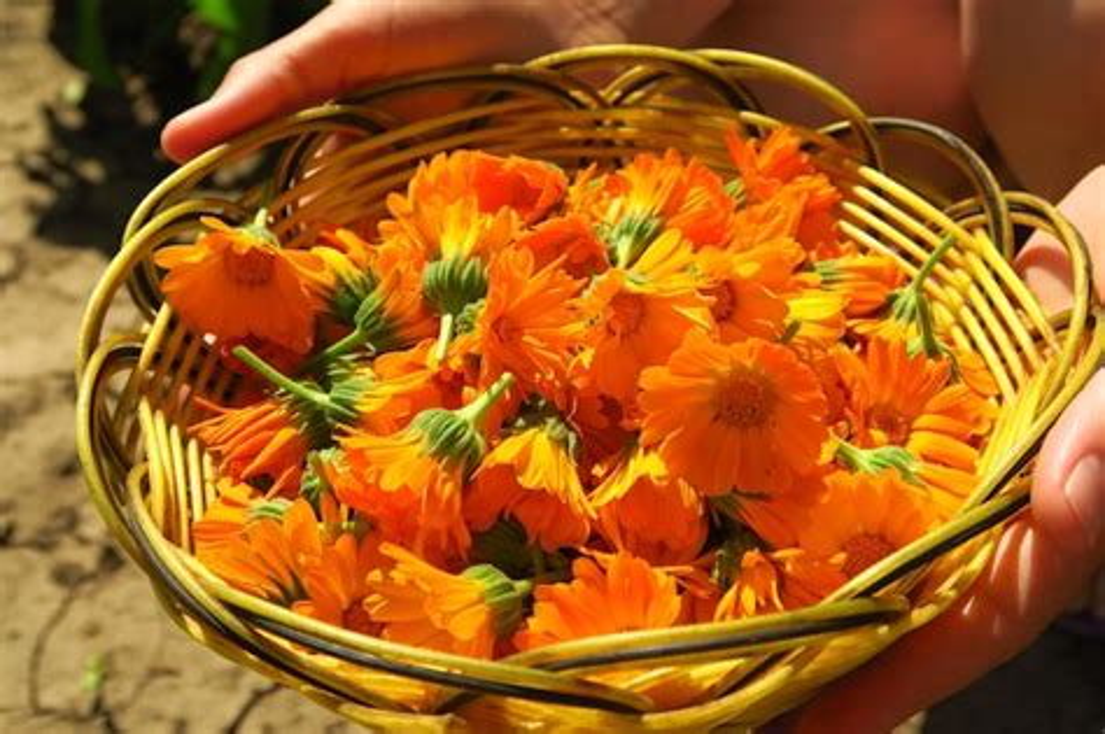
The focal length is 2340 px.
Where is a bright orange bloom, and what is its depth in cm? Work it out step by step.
Location: (735, 415)
Opposite edges: (642, 394), (826, 434)
Apparent size = √((826 - 642)² + (434 - 394)²) = 188 px
Real size ≈ 4.8 cm
Distance from the camera = focal length · real size / apparent size = 2340 · 4.8 / 188 = 59.7 cm
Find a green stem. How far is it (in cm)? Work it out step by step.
Location: (280, 378)
Opposite edges: (234, 348), (327, 406)
Apparent size = √((327 - 234)² + (406 - 348)²) = 110 px
Real size ≈ 3.0 cm
Distance from the camera = focal length · real size / apparent size = 2340 · 3.0 / 110 = 63.8 cm
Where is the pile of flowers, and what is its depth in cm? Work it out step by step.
Location: (574, 401)
Opposite edges: (196, 429), (987, 380)
Apparent size = √((987 - 196)² + (429 - 380)²) = 793 px
Real size ≈ 20.9 cm
Distance from the camera = focal length · real size / apparent size = 2340 · 20.9 / 793 = 61.7 cm
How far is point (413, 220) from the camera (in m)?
0.659
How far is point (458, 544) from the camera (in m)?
0.601
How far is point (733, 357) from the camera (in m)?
0.587
